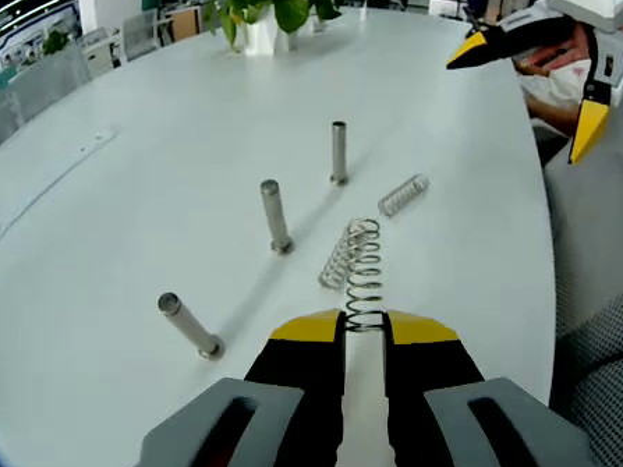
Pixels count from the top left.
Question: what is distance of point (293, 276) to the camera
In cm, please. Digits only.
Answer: 20.1

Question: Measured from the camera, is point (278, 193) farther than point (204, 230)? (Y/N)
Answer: N

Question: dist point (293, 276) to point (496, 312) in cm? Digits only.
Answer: 14.0

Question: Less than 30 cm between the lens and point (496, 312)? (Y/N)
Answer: Y

